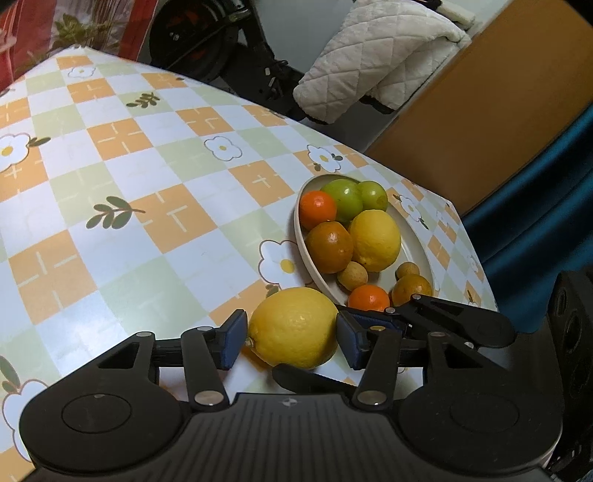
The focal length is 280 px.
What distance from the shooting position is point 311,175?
1.116 ft

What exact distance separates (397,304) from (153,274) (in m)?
0.220

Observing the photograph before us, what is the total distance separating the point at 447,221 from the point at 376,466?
59.0cm

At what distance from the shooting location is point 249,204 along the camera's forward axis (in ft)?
0.849

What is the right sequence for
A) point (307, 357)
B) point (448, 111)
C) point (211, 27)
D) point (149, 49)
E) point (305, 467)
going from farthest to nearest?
point (149, 49)
point (211, 27)
point (448, 111)
point (307, 357)
point (305, 467)

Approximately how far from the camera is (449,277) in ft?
1.302

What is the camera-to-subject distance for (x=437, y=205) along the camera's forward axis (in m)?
0.540

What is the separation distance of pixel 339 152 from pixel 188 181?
0.270 m

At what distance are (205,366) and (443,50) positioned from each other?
3.014 ft

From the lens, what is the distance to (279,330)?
15.1cm

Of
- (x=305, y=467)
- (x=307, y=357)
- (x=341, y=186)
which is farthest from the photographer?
(x=341, y=186)

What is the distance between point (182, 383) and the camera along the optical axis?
150 mm

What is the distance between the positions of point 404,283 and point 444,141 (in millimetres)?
496

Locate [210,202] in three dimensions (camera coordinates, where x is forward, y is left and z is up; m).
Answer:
(0.236, 0.071, 0.043)

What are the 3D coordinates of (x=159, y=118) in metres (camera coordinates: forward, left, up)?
(0.258, 0.145, 0.147)

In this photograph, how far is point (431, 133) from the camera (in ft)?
1.839

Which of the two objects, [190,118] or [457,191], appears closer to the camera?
[190,118]

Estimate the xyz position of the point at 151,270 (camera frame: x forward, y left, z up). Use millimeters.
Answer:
(178, 99, -13)

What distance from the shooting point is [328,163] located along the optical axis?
1.242 ft

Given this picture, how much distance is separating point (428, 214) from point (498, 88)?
372mm

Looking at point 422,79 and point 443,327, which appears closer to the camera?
point 443,327

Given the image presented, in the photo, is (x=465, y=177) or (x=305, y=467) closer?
(x=305, y=467)

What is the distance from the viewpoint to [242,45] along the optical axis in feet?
2.759
